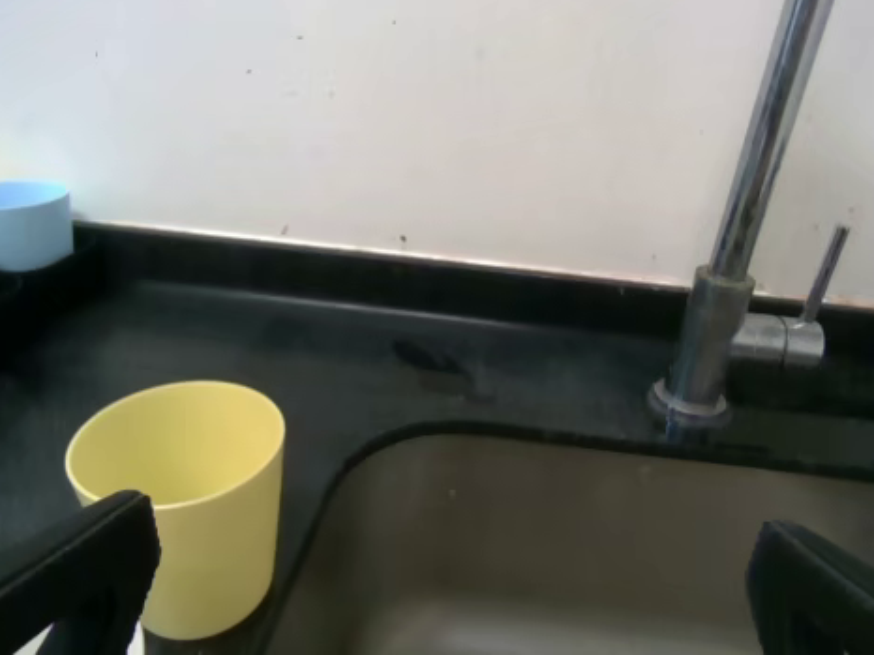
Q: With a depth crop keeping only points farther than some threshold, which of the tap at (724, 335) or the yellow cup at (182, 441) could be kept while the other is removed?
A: The tap.
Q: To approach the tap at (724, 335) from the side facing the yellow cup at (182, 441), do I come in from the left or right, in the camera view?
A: Left.
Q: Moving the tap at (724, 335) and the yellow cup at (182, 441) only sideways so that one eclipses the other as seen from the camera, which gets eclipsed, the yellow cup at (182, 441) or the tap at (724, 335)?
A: The tap.
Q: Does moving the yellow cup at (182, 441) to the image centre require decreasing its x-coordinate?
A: No.
